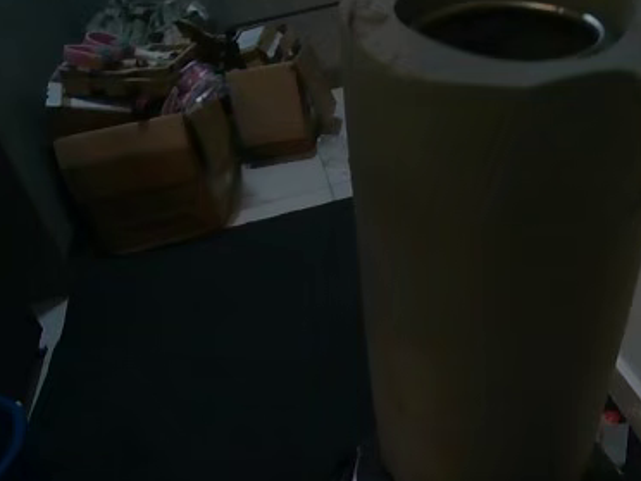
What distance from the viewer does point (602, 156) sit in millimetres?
58

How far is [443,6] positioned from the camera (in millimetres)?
69

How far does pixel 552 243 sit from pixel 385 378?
0.065 ft

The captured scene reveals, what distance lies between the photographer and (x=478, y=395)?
0.196 feet

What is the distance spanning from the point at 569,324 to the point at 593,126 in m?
0.017

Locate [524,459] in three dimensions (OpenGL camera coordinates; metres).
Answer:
(0.019, -0.021, -0.064)

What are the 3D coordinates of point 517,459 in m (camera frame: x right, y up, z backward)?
(0.019, -0.021, -0.063)

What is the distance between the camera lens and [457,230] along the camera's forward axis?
2.42 inches

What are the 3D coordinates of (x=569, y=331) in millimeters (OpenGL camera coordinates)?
(22, -8, -59)

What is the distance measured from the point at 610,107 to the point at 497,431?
30 mm

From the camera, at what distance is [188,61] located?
1961mm

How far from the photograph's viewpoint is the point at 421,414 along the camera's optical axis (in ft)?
0.205

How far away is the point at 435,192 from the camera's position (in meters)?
0.060

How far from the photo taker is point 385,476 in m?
0.080

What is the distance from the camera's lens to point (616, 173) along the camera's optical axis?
59mm
